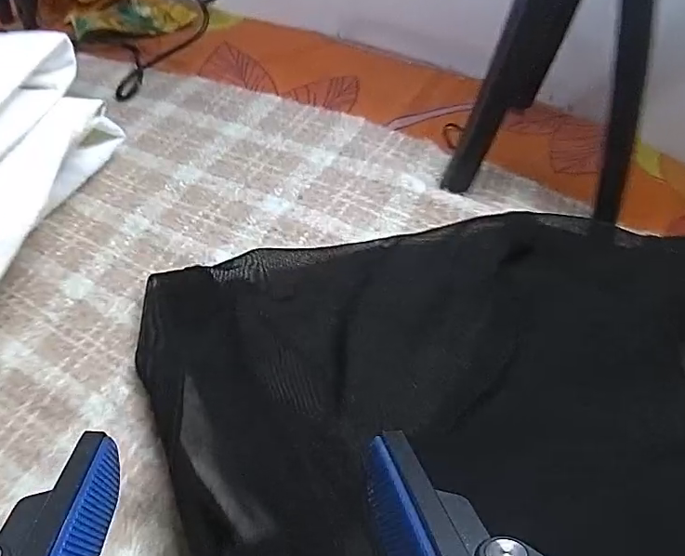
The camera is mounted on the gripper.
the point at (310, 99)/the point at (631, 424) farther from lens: the point at (310, 99)
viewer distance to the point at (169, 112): 11.1 inches
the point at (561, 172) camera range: 10.5 inches
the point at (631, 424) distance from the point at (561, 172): 5.4 inches
